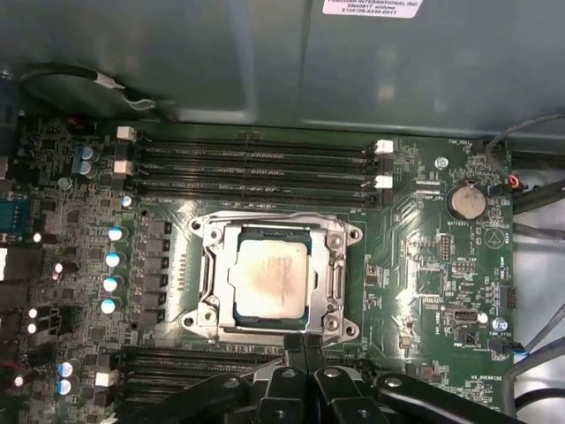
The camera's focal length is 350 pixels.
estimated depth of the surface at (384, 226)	20.9 centimetres.
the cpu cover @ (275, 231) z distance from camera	20.6 centimetres.
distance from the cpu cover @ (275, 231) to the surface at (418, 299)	9.2 centimetres.
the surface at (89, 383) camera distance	19.9 centimetres.
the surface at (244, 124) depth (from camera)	21.6 centimetres.
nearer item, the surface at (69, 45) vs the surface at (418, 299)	The surface at (69, 45).
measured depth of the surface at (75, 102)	19.4 centimetres.
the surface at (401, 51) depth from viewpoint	13.3 centimetres.
